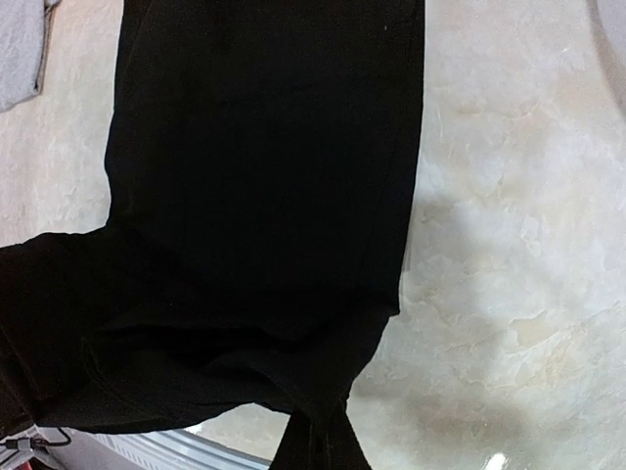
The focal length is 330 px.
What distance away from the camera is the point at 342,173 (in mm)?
218

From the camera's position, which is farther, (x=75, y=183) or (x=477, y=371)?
(x=75, y=183)

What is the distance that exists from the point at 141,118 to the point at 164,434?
0.357 metres

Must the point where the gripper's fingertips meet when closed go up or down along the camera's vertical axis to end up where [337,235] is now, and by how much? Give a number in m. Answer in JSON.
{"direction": "up", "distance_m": 0.052}

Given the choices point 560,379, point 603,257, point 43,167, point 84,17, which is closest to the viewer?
point 603,257

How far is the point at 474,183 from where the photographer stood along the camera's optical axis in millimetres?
203

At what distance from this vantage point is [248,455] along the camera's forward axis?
30.1cm

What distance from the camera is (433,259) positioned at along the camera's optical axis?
0.718ft

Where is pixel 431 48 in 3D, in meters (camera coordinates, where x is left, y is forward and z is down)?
(-0.079, 0.192, -0.125)

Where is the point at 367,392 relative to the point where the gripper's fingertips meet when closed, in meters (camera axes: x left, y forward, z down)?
(-0.042, 0.157, 0.077)

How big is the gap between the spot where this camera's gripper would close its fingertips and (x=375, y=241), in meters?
0.141

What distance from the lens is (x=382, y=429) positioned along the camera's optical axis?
0.253 meters

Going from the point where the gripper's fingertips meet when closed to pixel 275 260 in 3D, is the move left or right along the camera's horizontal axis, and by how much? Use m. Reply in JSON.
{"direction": "left", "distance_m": 0.029}

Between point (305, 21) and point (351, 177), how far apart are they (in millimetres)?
117

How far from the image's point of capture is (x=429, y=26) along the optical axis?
18.9cm

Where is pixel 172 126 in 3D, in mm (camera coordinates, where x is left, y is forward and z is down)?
(112, 238, -84)

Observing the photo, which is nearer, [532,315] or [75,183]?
[532,315]

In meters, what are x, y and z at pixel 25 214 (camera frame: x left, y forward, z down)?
(0.397, 0.339, -0.026)

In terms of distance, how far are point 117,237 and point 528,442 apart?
41.6 cm

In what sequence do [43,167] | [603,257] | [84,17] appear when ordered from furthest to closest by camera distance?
[43,167], [84,17], [603,257]

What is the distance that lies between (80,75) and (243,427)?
1.344ft

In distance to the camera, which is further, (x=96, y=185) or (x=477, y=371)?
(x=96, y=185)

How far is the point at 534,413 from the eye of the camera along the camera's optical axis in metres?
0.216

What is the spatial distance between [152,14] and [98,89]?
0.341ft

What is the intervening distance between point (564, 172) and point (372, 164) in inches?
5.45

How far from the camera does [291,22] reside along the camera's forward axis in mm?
204

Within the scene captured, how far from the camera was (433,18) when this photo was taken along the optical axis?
18.7 centimetres
